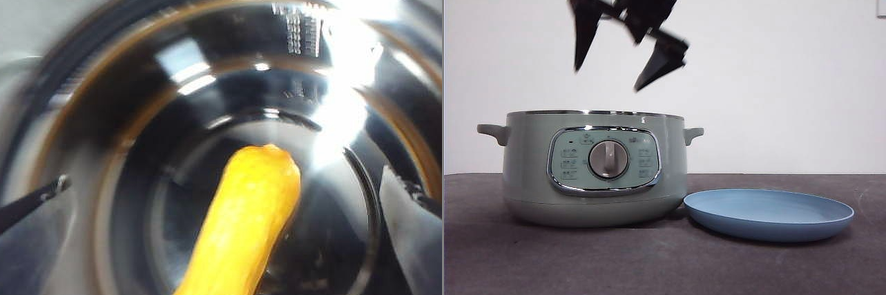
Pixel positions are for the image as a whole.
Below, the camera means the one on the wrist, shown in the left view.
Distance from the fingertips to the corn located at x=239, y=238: 9 cm.
